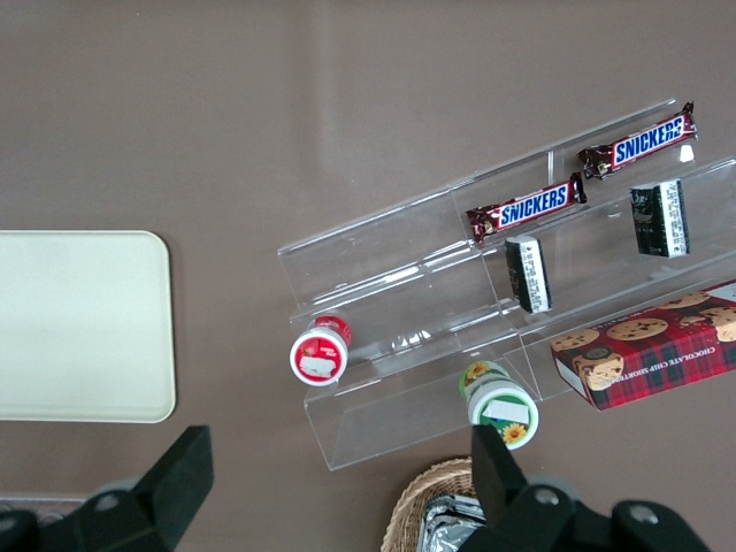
> Say the depth of pixel [403, 338]. (Unit: metres) Round it.
0.59
> Can you tell how far pixel [618, 108] is from the camera? (Unit: metres) Round it.
0.55
> Looking at this photo, what's the depth of pixel [351, 64]? (Unit: metres) Round it.
0.55
> Can you measure pixel [385, 299] to pixel [618, 108]? (Unit: metres) Round it.
0.36
> Pixel [551, 258]: less than 0.2 m from camera? True or false?
False.
